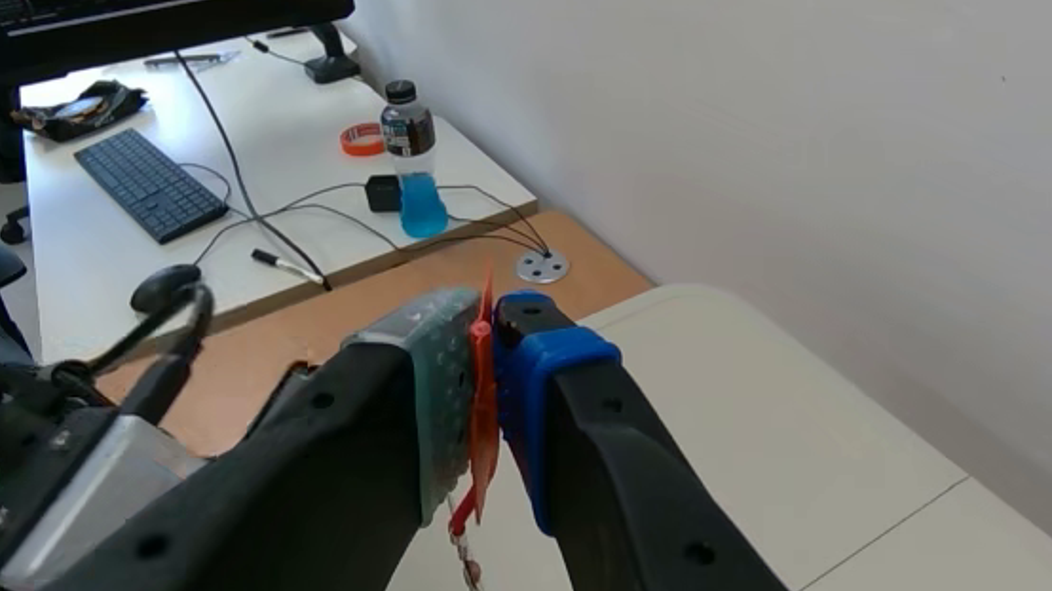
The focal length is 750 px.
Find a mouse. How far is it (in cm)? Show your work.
Position in the image: (156, 291)
Opposite edges: (135, 308), (192, 264)
Size in the image = sqrt((192 - 135)^2 + (308 - 264)^2) = 72 px
Real size: about 9.3 cm
Distance from the camera = focal length * real size / size in the image = 750 * 9.3 / 72 = 96.9 cm
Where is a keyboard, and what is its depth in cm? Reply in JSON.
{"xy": [143, 181], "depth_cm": 120.9}
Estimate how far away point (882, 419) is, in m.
0.520
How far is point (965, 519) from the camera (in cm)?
45.5
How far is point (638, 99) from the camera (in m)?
0.872
